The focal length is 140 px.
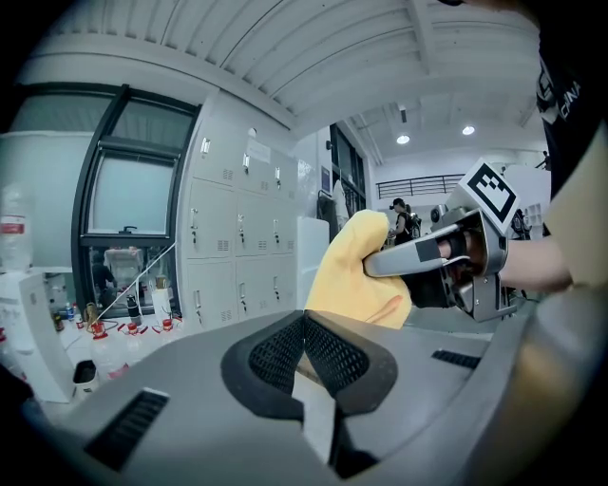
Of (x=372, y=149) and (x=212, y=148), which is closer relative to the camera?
(x=212, y=148)

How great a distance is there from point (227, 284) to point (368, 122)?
5917 millimetres

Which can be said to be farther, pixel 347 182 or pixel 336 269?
pixel 347 182

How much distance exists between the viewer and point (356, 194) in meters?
4.69

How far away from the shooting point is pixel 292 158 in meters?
1.31

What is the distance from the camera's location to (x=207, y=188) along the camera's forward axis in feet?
2.47

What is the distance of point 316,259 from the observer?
1.54 meters

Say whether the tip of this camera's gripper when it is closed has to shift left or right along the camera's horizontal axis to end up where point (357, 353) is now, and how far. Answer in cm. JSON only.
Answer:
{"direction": "right", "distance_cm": 1.9}

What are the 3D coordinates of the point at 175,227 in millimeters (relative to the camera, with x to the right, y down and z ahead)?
(-1282, -131, 1168)

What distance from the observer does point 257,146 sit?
101.2 cm

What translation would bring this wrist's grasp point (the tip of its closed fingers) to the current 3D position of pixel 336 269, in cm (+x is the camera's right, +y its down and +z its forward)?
(2.6, -2.5, 2.8)

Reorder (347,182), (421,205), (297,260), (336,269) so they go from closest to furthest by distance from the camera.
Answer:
(336,269)
(297,260)
(347,182)
(421,205)

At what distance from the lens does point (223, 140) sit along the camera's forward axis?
0.80 m

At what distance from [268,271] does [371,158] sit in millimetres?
6722

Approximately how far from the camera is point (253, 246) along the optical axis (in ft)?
3.29

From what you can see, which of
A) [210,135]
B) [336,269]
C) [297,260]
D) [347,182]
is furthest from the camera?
[347,182]

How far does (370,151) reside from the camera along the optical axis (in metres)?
5.15

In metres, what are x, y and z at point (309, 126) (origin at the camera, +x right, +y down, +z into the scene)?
(0.102, -1.715, 1.830)

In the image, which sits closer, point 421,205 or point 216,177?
point 216,177

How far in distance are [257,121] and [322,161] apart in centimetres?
147.1

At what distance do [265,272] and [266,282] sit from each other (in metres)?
0.08

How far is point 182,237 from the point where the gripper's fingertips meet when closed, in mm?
858

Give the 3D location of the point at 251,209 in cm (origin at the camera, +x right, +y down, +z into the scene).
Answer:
(-36.9, -22.5, 99.1)

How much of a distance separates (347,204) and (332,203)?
24.9 cm

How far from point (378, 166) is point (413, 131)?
2.18 meters

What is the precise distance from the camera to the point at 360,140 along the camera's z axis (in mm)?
4434

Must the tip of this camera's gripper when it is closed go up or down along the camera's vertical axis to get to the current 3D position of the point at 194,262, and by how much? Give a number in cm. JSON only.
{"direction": "down", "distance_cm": 7.3}
